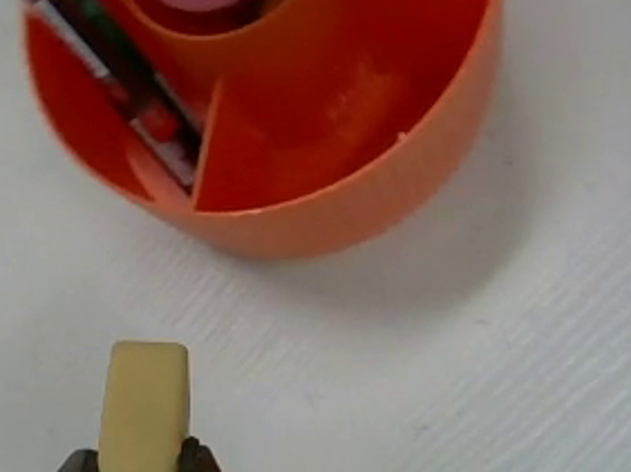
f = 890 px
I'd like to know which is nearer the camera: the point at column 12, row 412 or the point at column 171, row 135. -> point at column 171, row 135
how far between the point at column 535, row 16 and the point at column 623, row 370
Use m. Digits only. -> 0.133
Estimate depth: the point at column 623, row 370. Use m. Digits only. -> 0.319
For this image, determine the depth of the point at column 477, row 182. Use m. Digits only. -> 0.343
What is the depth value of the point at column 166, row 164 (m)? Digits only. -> 0.300
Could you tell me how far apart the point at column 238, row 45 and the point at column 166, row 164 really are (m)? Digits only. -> 0.067
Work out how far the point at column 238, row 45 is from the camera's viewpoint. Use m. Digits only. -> 0.246
